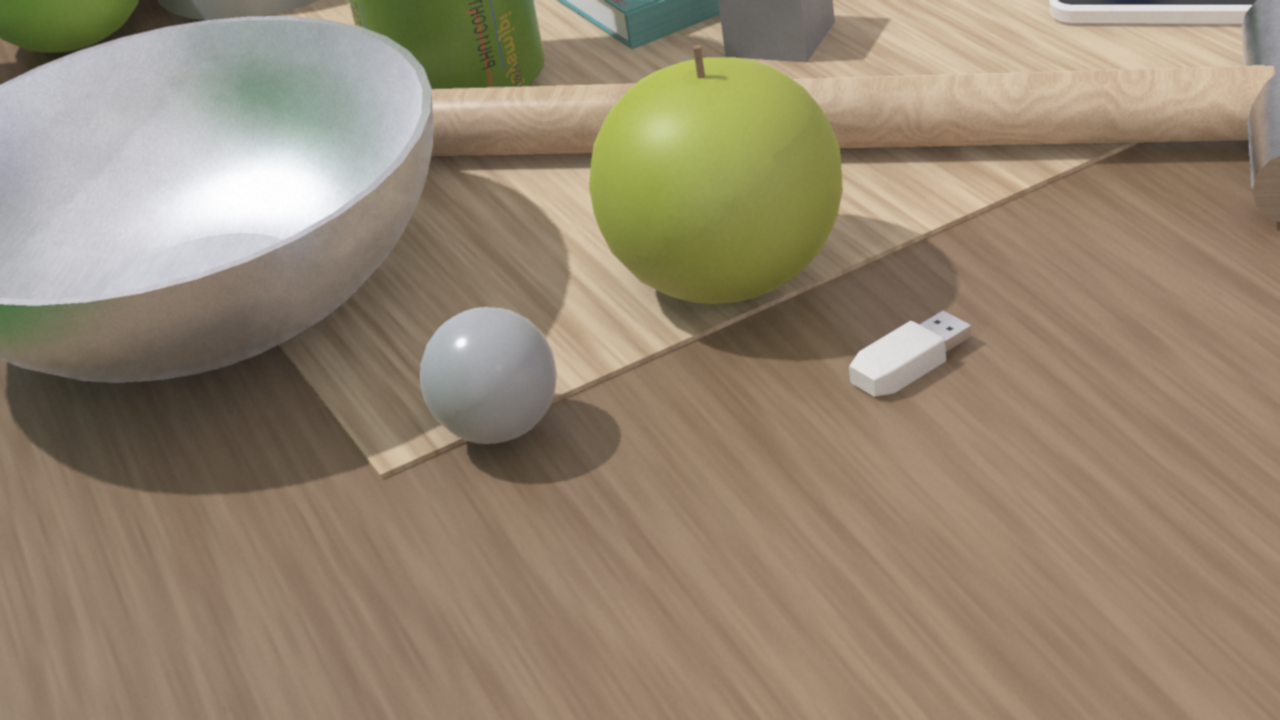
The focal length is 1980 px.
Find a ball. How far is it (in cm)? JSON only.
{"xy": [488, 375], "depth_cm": 56.5}
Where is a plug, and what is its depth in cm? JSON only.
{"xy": [907, 354], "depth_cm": 58.6}
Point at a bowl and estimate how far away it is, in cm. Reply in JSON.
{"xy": [201, 192], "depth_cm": 72.2}
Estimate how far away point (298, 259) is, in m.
0.587
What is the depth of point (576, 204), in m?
0.698
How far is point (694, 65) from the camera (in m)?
0.612
